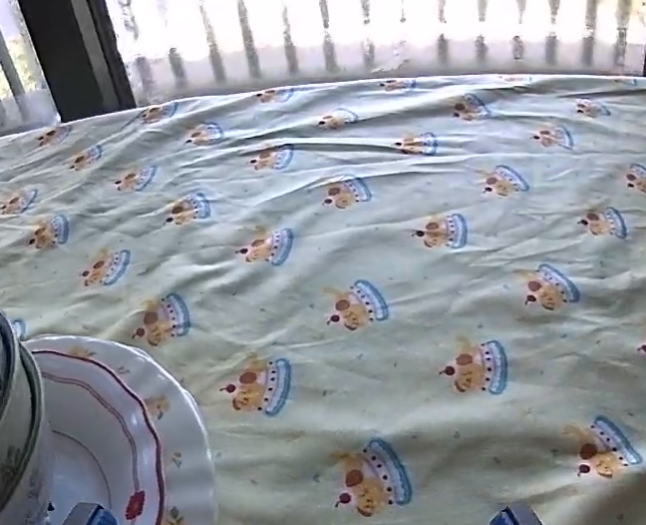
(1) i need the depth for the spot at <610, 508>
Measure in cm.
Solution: 24.4
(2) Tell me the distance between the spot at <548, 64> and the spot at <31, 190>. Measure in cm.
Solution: 64.7
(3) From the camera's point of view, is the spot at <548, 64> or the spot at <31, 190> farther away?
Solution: spot at <548, 64>
